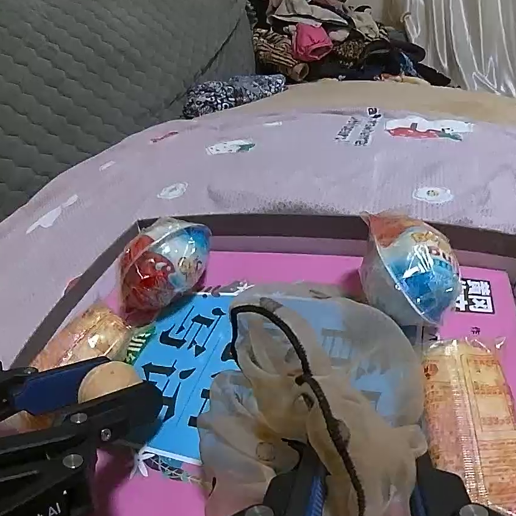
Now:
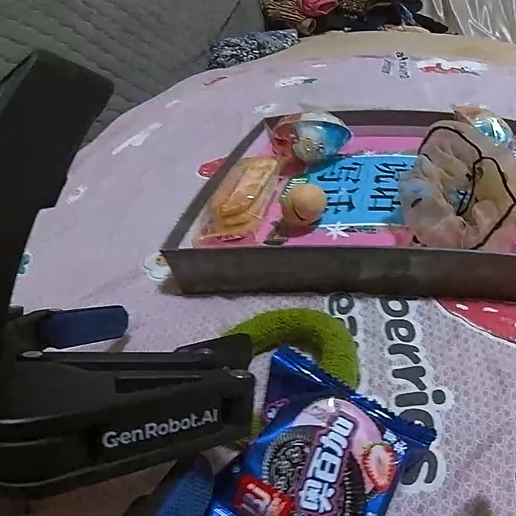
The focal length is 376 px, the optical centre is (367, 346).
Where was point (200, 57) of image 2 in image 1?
[175, 101]
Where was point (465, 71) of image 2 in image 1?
[445, 133]
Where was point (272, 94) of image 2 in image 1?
[193, 168]
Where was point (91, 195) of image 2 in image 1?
out of view
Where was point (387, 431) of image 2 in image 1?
out of view
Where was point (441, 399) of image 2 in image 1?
out of view
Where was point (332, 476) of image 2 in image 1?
out of view
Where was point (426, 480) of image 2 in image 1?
out of view
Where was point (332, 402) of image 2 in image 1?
out of view
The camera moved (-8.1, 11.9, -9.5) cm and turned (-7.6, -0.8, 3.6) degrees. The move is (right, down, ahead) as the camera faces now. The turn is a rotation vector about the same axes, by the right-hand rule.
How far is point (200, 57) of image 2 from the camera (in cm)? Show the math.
Same point in image 1: (175, 101)
Lens distortion: too large to triangulate
Depth ≈ 80.0 cm
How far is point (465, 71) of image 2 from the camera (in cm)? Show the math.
Same point in image 1: (445, 133)
Lens distortion: too large to triangulate
Depth ≈ 52.8 cm
